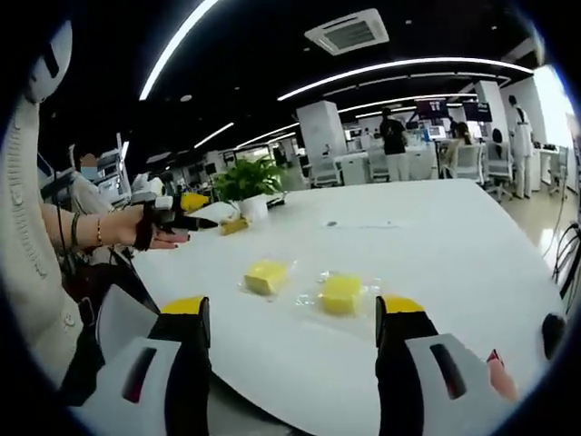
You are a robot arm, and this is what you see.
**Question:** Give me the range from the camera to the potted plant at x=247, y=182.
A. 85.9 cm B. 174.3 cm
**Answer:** A

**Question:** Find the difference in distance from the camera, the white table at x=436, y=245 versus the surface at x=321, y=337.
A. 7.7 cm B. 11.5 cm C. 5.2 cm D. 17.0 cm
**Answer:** B

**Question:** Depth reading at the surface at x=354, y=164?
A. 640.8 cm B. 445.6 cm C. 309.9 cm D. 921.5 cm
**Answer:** C

